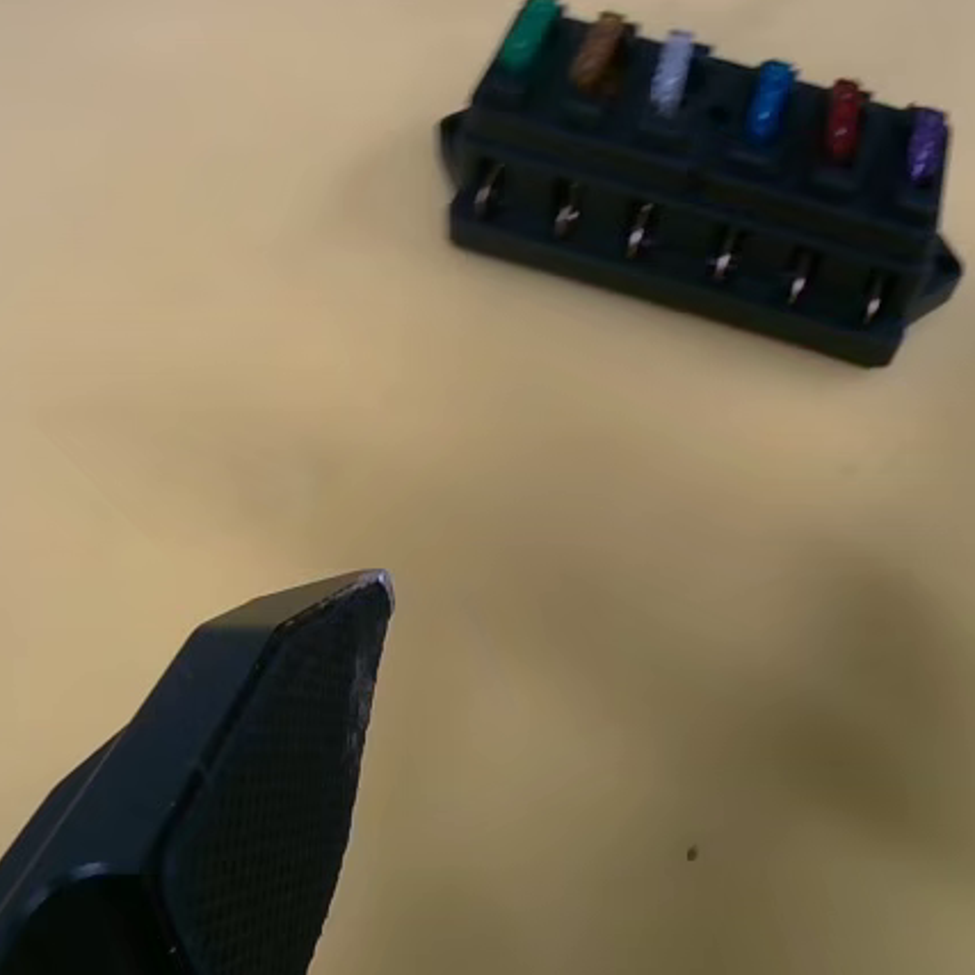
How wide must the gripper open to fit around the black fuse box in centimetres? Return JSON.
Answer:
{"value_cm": 4.7}
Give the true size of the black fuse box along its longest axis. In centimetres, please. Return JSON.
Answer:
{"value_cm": 9.9}
